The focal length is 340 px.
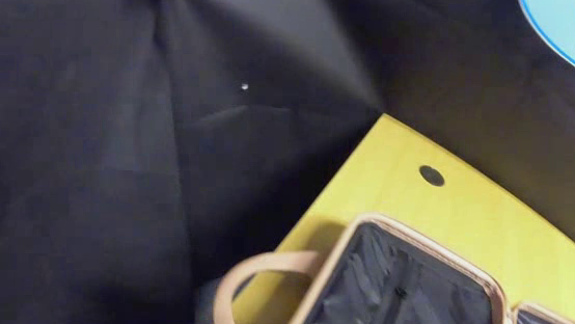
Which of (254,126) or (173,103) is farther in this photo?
(254,126)

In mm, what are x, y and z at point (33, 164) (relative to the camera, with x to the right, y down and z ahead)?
(-372, -10, 392)

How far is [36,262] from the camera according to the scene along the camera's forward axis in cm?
45.9

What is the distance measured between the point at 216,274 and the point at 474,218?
72.3 cm

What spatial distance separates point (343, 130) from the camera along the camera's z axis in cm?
78.6

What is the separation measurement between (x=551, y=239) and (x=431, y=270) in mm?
493

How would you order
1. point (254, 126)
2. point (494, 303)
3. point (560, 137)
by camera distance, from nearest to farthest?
point (494, 303)
point (560, 137)
point (254, 126)

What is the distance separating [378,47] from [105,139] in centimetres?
51.0

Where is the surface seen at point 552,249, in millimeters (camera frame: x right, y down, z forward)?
(574, 190, 532)

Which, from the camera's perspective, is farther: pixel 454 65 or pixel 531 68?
pixel 454 65

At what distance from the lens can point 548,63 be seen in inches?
15.59

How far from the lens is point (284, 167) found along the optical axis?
2.736 ft

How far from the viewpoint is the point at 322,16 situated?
567 millimetres

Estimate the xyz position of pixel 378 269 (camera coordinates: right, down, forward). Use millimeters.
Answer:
(94, 124, 322)

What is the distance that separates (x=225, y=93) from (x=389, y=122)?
36.0 cm

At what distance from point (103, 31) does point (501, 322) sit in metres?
0.648

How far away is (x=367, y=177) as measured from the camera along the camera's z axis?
54.5 centimetres

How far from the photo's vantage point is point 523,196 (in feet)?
2.023

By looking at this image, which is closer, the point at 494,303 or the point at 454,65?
the point at 494,303

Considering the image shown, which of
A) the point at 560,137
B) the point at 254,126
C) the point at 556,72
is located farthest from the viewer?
the point at 254,126

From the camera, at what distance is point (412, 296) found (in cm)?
30.2

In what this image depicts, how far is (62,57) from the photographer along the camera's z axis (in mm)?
352

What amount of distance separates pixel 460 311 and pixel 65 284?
68.4 cm
